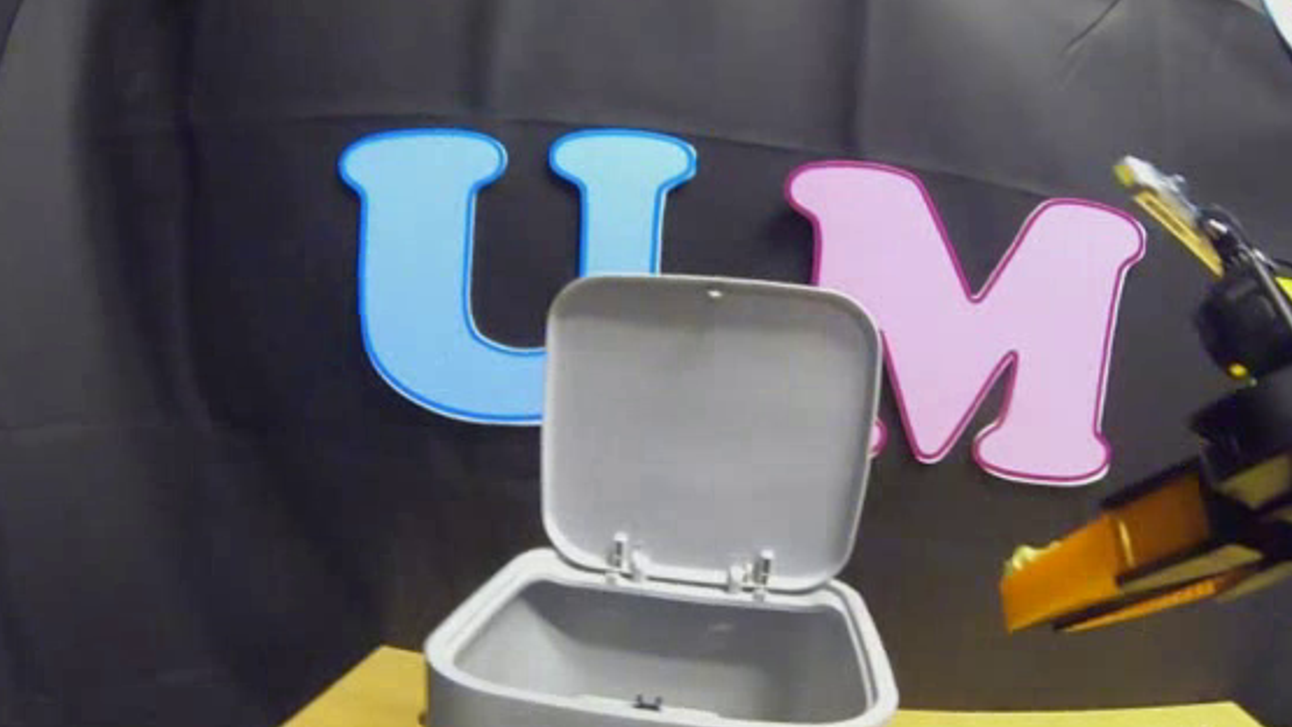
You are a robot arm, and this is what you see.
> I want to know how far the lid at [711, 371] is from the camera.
About 41.9 cm
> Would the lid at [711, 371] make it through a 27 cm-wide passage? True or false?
True
